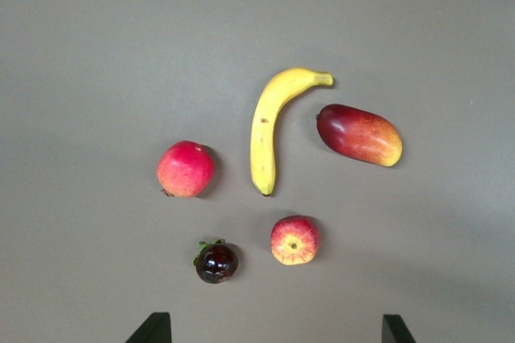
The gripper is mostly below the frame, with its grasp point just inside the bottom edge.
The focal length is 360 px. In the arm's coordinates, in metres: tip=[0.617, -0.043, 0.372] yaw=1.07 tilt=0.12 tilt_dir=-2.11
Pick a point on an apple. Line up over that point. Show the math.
Apple: at (294, 234)
Going straight down, the gripper lands at: (321, 217)
Offset right in the image ≈ -0.032 m
Offset up in the image ≈ -0.014 m
Image right, in the arm's axes = (cos(yaw), sin(yaw)) = (cos(1.07), sin(1.07)) = (0.480, 0.877)
Image up, in the arm's axes = (-sin(yaw), cos(yaw)) = (-0.877, 0.480)
Move = offset right × image right + offset up × image up = -0.032 × (0.480, 0.877) + (-0.014) × (-0.877, 0.480) = (-0.003, -0.035) m
Target = tip + move = (0.617, -0.043) + (-0.003, -0.035) = (0.614, -0.078) m
Distance to move = √((-0.003)² + (-0.035)²) = 0.035 m
Lined up already (within 0.02 m)? 0.035 ≥ 0.02, so no
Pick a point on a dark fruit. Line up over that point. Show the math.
Dark fruit: at (216, 262)
Going straight down, the gripper lands at: (321, 217)
Offset right in the image ≈ -0.148 m
Offset up in the image ≈ -0.057 m
Image right, in the arm's axes = (cos(yaw), sin(yaw)) = (cos(1.07), sin(1.07)) = (0.480, 0.877)
Image up, in the arm's axes = (-sin(yaw), cos(yaw)) = (-0.877, 0.480)
Move = offset right × image right + offset up × image up = -0.148 × (0.480, 0.877) + (-0.057) × (-0.877, 0.480) = (-0.021, -0.157) m
Target = tip + move = (0.617, -0.043) + (-0.021, -0.157) = (0.596, -0.200) m
Distance to move = √((-0.021)² + (-0.157)²) = 0.158 m
Lined up already (within 0.02 m)? 0.158 ≥ 0.02, so no
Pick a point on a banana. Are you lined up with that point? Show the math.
Banana: at (290, 82)
Going straight down, the gripper lands at: (321, 217)
Offset right in the image ≈ -0.035 m
Offset up in the image ≈ 0.189 m
Image right, in the arm's axes = (cos(yaw), sin(yaw)) = (cos(1.07), sin(1.07)) = (0.480, 0.877)
Image up, in the arm's axes = (-sin(yaw), cos(yaw)) = (-0.877, 0.480)
Move = offset right × image right + offset up × image up = -0.035 × (0.480, 0.877) + 0.189 × (-0.877, 0.480) = (-0.183, 0.060) m
Target = tip + move = (0.617, -0.043) + (-0.183, 0.060) = (0.434, 0.017) m
Distance to move = √((-0.183)² + 0.060²) = 0.193 m
Lined up (within 0.02 m)? 0.193 ≥ 0.02, so no
